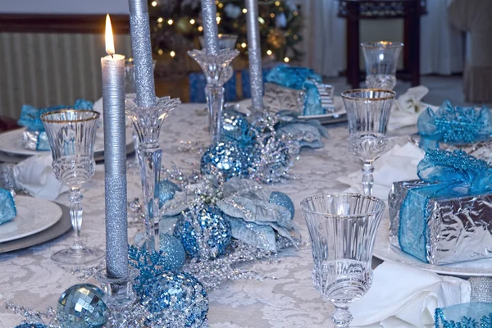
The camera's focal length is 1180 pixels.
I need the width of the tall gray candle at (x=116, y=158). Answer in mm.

Best guess: 20mm.

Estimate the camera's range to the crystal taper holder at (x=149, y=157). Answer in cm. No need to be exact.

I'd estimate 137cm.

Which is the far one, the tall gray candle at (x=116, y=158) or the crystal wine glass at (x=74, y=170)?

The crystal wine glass lies farther out.

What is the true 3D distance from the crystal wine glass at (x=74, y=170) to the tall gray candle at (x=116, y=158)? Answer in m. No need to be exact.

About 0.34m apart.

